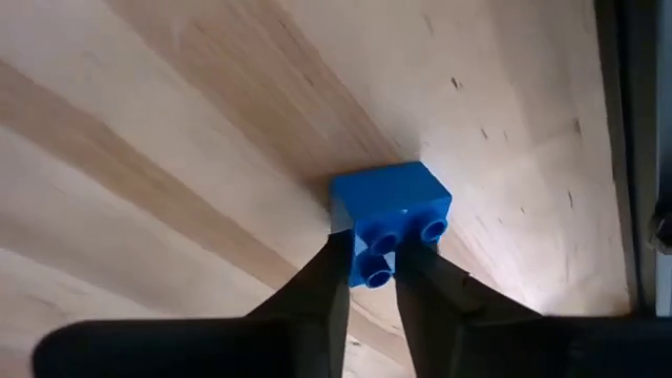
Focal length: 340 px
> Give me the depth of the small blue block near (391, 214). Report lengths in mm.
94
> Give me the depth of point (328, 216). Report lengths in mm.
124
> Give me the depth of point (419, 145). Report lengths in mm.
110
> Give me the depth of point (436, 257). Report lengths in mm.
87
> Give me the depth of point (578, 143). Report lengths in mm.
120
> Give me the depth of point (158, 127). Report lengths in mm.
92
